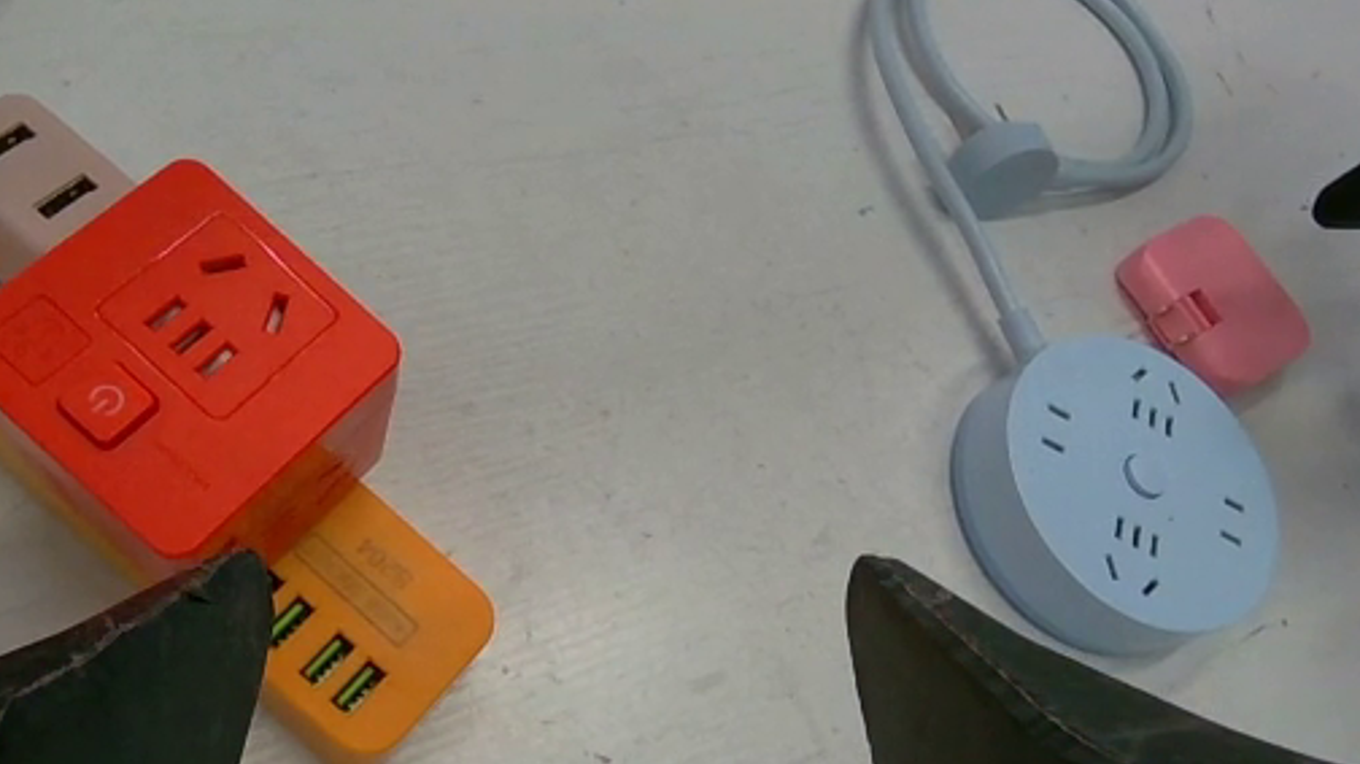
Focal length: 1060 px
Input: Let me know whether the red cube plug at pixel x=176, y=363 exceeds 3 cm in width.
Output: yes
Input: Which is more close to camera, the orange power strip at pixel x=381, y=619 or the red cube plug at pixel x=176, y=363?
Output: For the orange power strip at pixel x=381, y=619 versus the red cube plug at pixel x=176, y=363, closer to the camera is the red cube plug.
